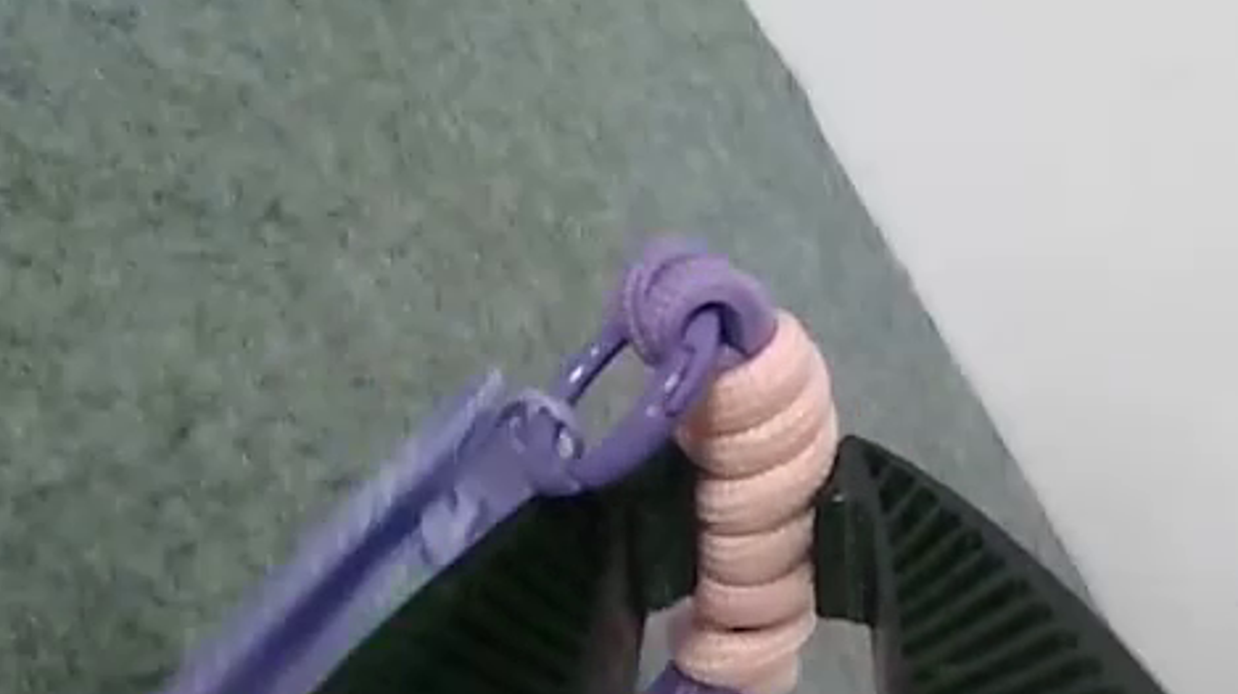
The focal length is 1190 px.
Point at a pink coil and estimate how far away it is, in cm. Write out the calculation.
Pixel: (748, 468)
Edges: (723, 686), (774, 321)
Span in the image = √((774 − 723)² + (686 − 321)²) = 369 px
Physical span ≈ 4.0 cm
Depth = focal length × physical span / span in the image = 1190 × 4.0 / 369 = 12.9 cm
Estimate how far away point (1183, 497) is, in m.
0.50
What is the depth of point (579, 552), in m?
0.11
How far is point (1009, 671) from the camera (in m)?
0.09
